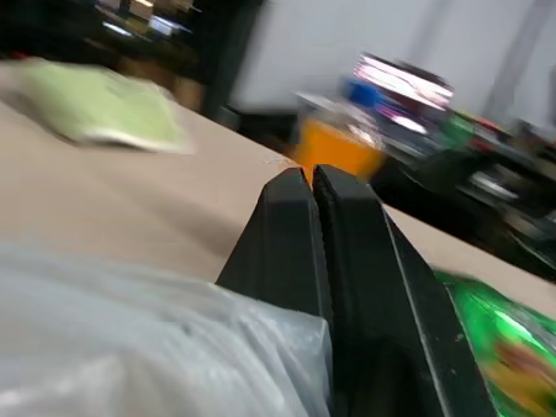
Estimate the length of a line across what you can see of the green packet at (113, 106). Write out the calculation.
Real span ≈ 16.7 cm
Endpoints: (27, 97), (174, 114)
Span in pixels = √((174 − 27)² + (114 − 97)²) = 148 px
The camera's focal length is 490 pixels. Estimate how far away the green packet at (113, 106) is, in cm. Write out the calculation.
Distance from the camera = focal length × real span / span in pixels = 490 × 16.7 / 148 = 55.3 cm
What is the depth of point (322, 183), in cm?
8.6
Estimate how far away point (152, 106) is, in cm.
58.5
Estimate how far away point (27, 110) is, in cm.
50.5
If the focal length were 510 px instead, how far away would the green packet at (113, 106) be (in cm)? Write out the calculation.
Distance from the camera = focal length × real span / span in pixels = 510 × 16.7 / 148 = 57.5 cm
